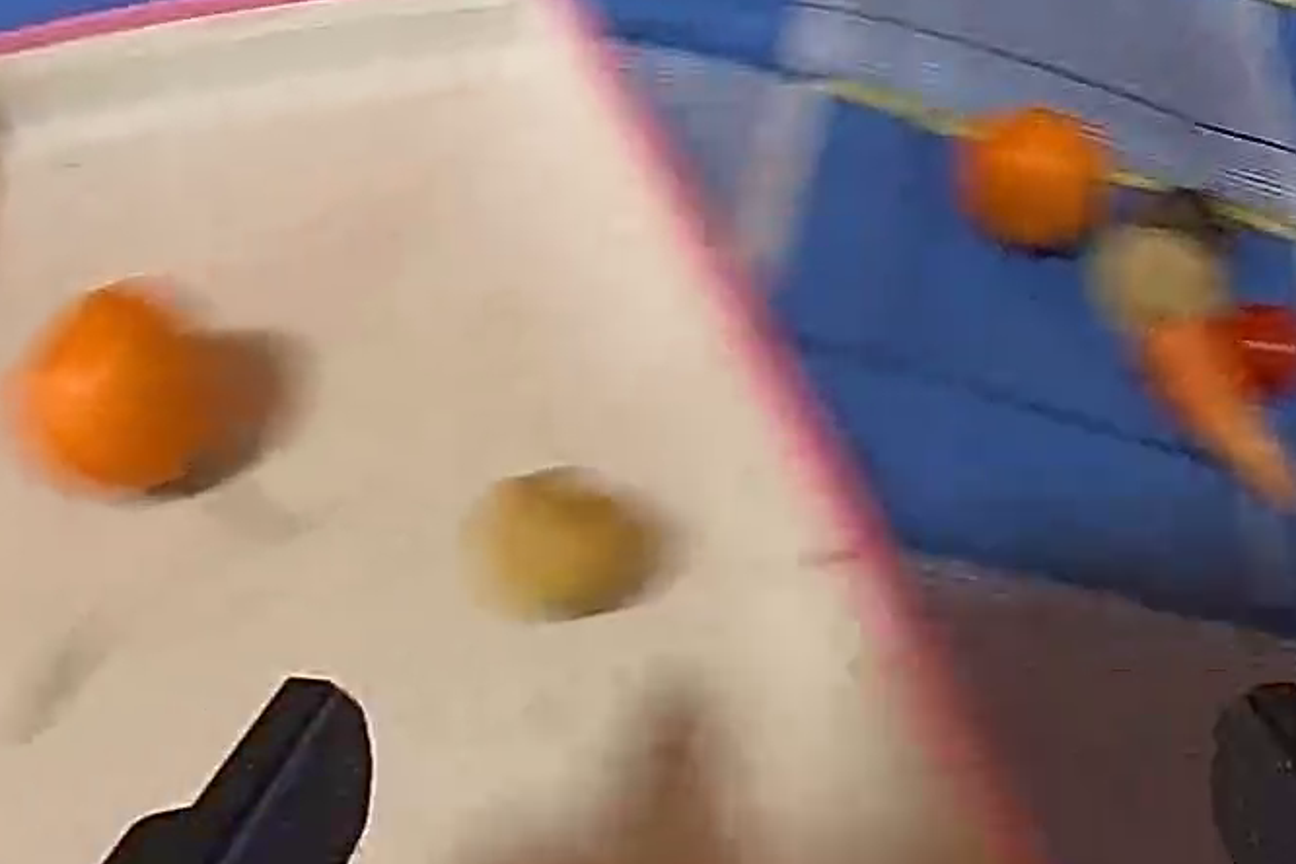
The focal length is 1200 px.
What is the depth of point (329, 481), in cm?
22.1
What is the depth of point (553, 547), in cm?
19.8
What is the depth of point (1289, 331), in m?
0.29
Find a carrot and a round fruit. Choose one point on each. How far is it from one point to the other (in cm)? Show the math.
Carrot: at (1191, 366), depth ≈ 28.0 cm
Round fruit: at (111, 401), depth ≈ 18.9 cm
Gap in the image plane ≈ 21.9 cm
Depth gap = 28.0 − 18.9 = 9.1 cm
Straight-line distance = √(gap in the image plane² + depth gap²) = √(21.9² + 9.1²) = 23.7 cm
